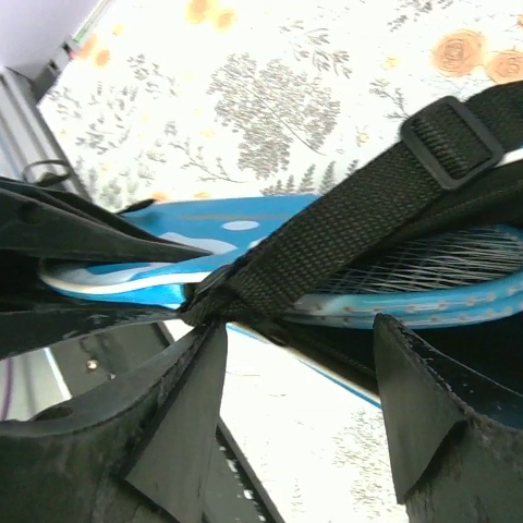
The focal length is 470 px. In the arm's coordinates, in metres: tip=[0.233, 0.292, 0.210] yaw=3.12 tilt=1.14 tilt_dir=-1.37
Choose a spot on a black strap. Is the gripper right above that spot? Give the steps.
Black strap: pixel (455, 135)
Spot straight below the gripper: (299, 324)
Gap right in the picture ≈ 0.053 m
Gap up in the picture ≈ 0.045 m
Picture right, in the arm's axes = (cos(yaw), sin(yaw)) = (cos(3.12), sin(3.12)) = (-1.000, 0.022)
Picture up, in the arm's axes = (-sin(yaw), cos(yaw)) = (-0.022, -1.000)
Move = gap right × picture right + gap up × picture up = 0.053 × (-1.000, 0.022) + 0.045 × (-0.022, -1.000) = (-0.054, -0.044) m
Goal = tip + move = (0.233, 0.292) + (-0.054, -0.044) = (0.179, 0.248) m
Length of the move = √((-0.054)² + (-0.044)²) = 0.070 m
Lined up (within 0.02 m)? 0.070 ≥ 0.02, so no
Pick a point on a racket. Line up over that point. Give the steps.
Racket: pixel (455, 278)
Spot straight below the gripper: (299, 324)
Gap right in the picture ≈ 0.046 m
Gap up in the picture ≈ 0.015 m
Picture right, in the arm's axes = (cos(yaw), sin(yaw)) = (cos(3.12), sin(3.12)) = (-1.000, 0.022)
Picture up, in the arm's axes = (-sin(yaw), cos(yaw)) = (-0.022, -1.000)
Move = gap right × picture right + gap up × picture up = 0.046 × (-1.000, 0.022) + 0.015 × (-0.022, -1.000) = (-0.046, -0.014) m
Goal = tip + move = (0.233, 0.292) + (-0.046, -0.014) = (0.187, 0.278) m
Length of the move = √((-0.046)² + (-0.014)²) = 0.048 m
Lined up to begin with (within 0.02 m)? 0.048 ≥ 0.02, so no
